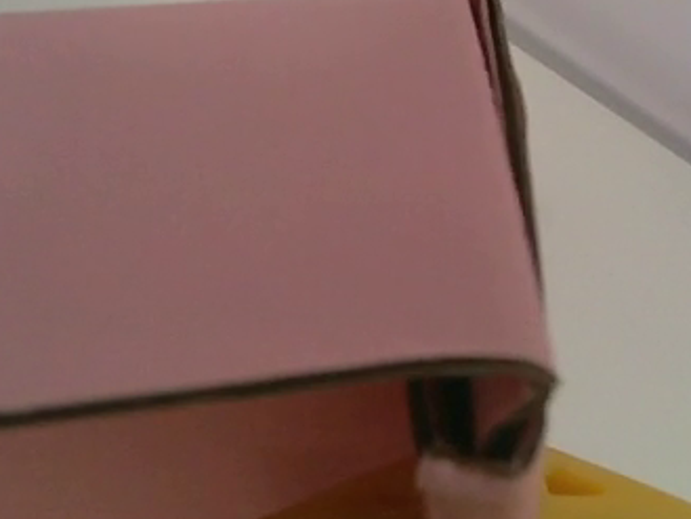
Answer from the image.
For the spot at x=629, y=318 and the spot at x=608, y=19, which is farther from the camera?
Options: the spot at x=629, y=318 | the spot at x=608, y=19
the spot at x=608, y=19
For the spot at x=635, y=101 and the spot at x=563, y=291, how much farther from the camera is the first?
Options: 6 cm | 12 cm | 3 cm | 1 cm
12 cm
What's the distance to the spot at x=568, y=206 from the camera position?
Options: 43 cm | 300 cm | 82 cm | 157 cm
43 cm
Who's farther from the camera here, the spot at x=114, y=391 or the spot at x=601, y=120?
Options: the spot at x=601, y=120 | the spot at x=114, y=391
the spot at x=601, y=120
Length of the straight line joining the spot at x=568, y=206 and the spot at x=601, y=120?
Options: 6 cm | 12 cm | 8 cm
8 cm
